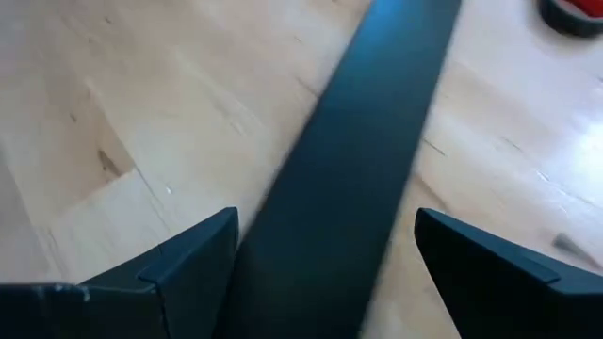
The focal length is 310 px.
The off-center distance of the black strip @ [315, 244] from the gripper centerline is 0.5 cm left.
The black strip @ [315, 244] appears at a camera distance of 11.5 cm.
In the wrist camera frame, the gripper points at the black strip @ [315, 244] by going down.
